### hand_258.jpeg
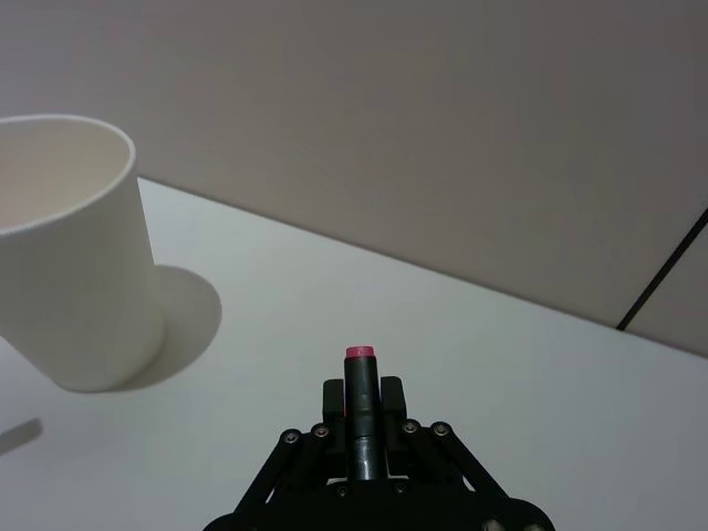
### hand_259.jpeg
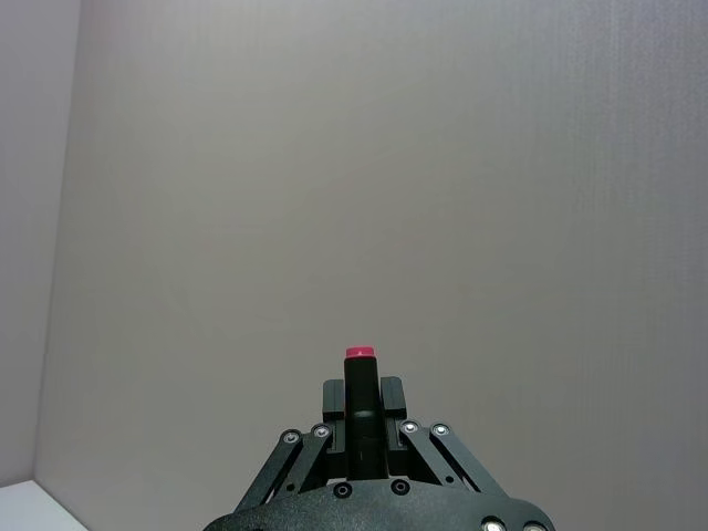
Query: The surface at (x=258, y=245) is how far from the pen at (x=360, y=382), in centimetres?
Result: 25.0 cm
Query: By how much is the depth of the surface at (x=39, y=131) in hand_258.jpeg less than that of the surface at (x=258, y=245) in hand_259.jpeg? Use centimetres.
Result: 18.7 cm
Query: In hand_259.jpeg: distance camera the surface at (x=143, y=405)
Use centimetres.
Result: 47.0 cm
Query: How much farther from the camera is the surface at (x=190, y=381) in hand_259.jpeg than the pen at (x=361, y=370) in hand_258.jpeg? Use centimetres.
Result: 27.1 cm
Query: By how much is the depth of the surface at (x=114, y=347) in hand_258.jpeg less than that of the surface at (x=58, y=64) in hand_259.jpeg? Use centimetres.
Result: 37.9 cm
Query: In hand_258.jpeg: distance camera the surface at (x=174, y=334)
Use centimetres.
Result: 25.5 cm
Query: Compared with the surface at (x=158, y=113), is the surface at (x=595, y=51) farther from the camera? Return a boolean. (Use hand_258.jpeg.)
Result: false
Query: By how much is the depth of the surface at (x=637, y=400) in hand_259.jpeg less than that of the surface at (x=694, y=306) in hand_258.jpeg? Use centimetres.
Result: 3.5 cm
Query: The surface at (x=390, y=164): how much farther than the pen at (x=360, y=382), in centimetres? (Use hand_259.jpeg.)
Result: 15.2 cm
